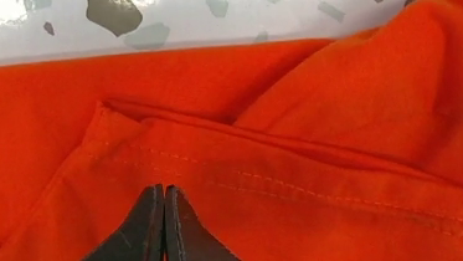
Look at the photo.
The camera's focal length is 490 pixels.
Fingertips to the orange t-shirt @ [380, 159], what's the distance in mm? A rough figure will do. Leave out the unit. 81
